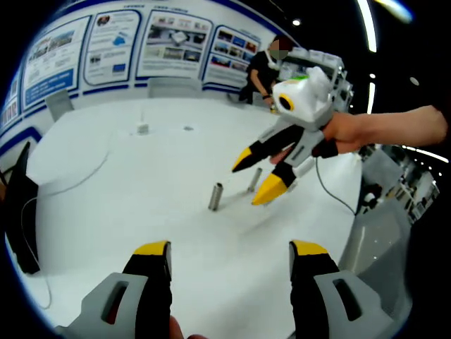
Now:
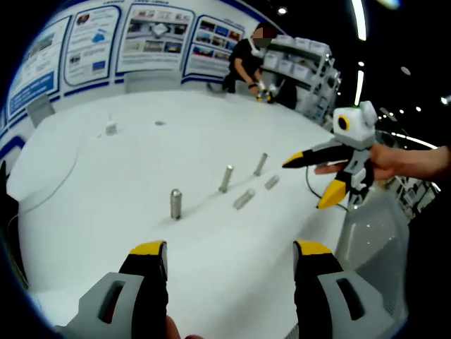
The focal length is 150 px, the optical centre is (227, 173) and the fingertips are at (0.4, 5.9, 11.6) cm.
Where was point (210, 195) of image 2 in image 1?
[240, 193]
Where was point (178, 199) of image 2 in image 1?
[219, 192]
